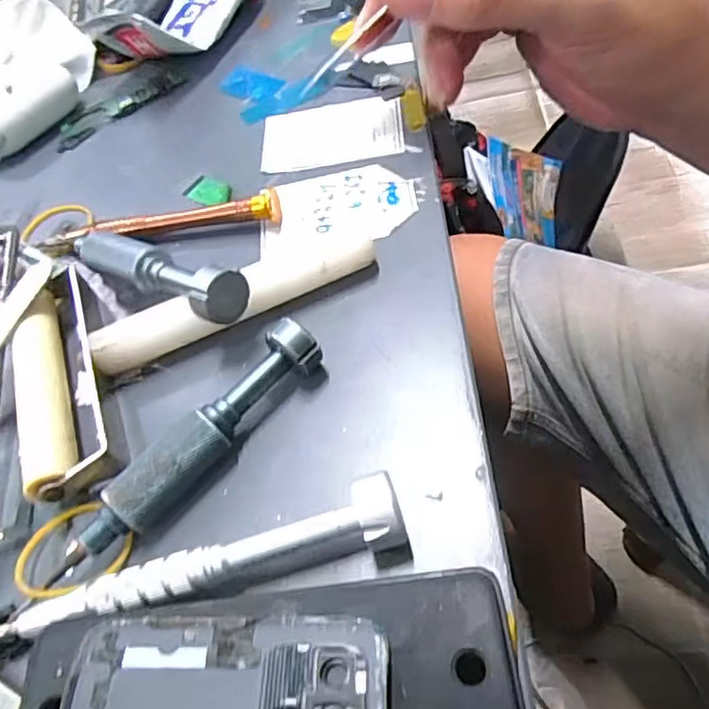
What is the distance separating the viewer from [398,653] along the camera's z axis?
0.416 ft

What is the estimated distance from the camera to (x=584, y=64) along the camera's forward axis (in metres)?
0.222

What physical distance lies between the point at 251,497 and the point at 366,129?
0.163m

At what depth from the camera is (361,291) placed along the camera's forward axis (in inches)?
8.24

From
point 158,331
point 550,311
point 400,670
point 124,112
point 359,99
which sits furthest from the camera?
point 550,311

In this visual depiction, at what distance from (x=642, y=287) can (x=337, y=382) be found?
337 millimetres

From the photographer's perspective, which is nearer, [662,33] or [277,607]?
[277,607]

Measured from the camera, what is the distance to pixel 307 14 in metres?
0.323

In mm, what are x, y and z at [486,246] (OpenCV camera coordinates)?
(113, -92, 521)

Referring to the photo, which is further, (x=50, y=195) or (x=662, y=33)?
(x=50, y=195)

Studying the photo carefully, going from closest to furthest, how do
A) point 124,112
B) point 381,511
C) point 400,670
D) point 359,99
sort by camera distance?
point 400,670
point 381,511
point 359,99
point 124,112

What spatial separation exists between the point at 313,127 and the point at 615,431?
29.9cm

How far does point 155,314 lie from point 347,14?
0.200 m

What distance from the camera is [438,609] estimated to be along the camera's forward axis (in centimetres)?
13.3

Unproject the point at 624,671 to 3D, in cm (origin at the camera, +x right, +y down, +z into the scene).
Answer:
(32.9, 38.6, 74.1)

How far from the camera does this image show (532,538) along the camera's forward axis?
0.752 m

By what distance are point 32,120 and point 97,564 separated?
0.226 meters

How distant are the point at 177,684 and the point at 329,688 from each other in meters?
0.035

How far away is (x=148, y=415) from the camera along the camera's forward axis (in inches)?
7.74

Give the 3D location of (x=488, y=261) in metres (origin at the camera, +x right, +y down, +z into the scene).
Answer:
(0.111, -0.077, 0.508)

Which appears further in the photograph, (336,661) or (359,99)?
(359,99)

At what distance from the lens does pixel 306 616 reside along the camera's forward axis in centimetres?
13.5

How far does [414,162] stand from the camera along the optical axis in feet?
0.790
